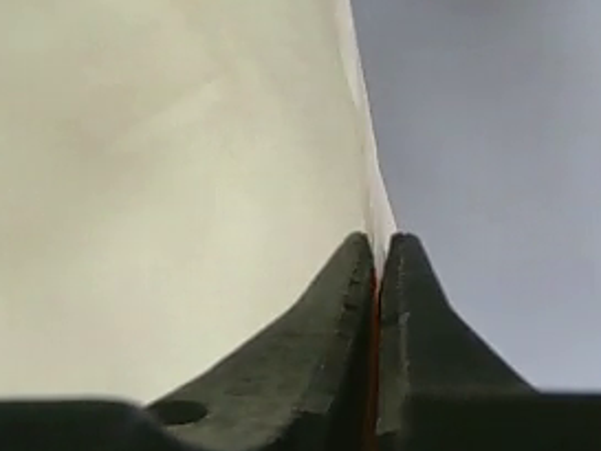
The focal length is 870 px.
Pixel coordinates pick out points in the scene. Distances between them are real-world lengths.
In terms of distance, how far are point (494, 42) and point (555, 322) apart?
125 millimetres

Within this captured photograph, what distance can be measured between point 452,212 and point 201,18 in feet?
0.41

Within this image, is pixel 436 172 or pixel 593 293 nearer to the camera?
pixel 593 293

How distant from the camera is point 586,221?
0.994 feet

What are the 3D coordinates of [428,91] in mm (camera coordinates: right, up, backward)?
(55, 58, -370)

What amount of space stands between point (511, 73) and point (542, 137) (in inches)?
1.36

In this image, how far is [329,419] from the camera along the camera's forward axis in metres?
0.08

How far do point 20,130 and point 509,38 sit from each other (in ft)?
0.63

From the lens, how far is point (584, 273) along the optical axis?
297 mm

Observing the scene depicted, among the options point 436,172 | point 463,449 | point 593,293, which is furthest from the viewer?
point 436,172

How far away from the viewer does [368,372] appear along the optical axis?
107mm

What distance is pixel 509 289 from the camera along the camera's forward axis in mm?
315

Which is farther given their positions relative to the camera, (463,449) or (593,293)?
(593,293)

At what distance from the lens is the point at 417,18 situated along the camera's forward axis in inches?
15.21

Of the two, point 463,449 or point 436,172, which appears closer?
point 463,449

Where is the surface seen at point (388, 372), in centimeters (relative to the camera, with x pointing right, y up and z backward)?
(0.9, -1.5, -9.1)

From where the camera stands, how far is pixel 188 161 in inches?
11.75

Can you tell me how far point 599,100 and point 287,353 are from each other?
25.5 cm

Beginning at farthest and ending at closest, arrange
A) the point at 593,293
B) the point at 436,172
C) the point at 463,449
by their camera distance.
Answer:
the point at 436,172, the point at 593,293, the point at 463,449

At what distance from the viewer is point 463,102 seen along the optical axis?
0.35 meters

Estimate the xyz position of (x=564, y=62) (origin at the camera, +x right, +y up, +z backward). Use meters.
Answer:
(0.105, 0.064, -0.330)

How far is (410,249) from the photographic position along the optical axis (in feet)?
0.45
